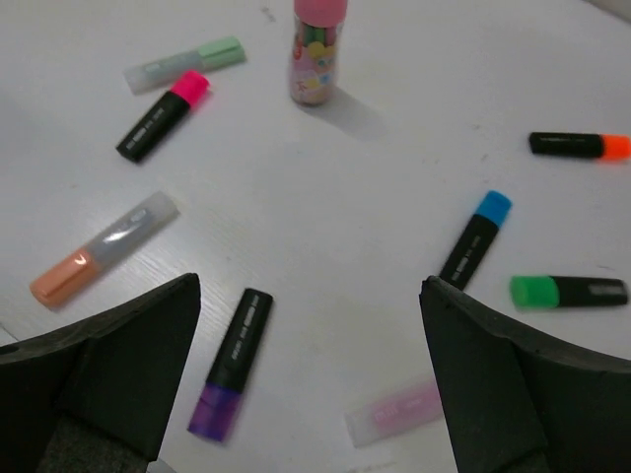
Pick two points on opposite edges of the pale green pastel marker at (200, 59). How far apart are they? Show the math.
True size: about 11.5 cm
Edge pixels: (128, 83), (241, 47)
Size in pixels = sqrt((241 - 128)^2 + (83 - 47)^2) = 119 px
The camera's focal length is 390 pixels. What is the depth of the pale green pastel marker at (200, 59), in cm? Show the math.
Depth = focal length * true size / size in pixels = 390 * 11.5 / 119 = 37.7 cm
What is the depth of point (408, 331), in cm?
30.7
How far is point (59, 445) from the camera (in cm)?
7.2
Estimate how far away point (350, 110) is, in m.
0.388
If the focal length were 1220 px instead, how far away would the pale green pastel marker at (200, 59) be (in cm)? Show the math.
Depth = focal length * true size / size in pixels = 1220 * 11.5 / 119 = 117.9 cm
